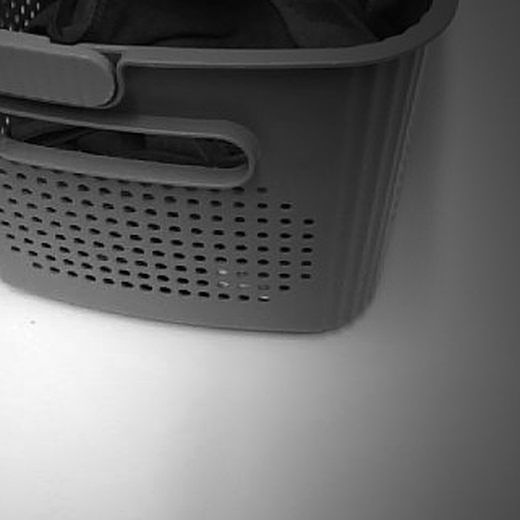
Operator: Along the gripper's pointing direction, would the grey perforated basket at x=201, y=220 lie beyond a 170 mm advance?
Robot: yes
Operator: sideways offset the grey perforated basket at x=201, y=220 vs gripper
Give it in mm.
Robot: left by 9 mm
